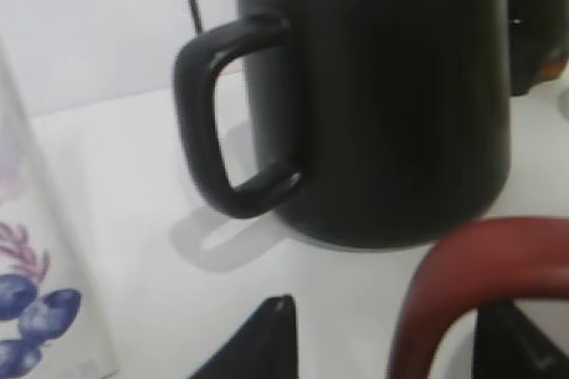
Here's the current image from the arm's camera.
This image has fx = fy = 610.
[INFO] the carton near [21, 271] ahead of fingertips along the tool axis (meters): 0.017
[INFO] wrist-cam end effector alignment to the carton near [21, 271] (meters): left by 0.078, then up by 0.009
